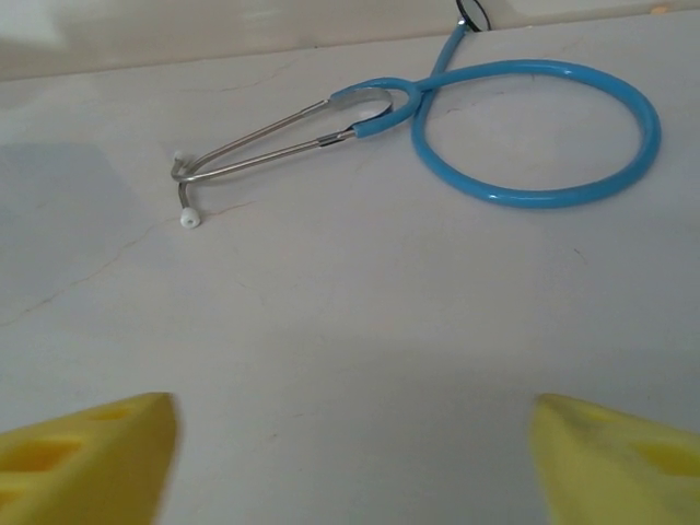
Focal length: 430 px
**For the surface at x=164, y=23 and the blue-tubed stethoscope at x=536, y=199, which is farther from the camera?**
The surface at x=164, y=23

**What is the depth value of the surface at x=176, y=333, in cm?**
Approx. 21.8 cm

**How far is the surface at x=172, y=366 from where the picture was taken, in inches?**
Approx. 8.1 in

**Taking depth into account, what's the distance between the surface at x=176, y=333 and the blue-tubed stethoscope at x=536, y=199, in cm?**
Approx. 19.5 cm

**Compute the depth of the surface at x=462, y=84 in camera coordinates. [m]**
Approx. 0.309 m

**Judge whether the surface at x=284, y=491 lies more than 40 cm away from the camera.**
No

